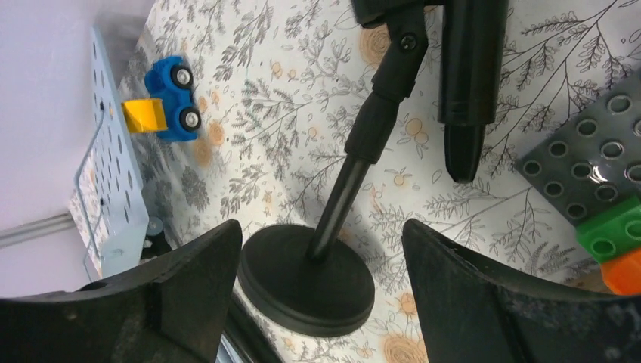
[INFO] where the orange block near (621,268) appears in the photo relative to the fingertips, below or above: below
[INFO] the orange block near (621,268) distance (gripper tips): 5.6 in
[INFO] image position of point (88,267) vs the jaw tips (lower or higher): lower
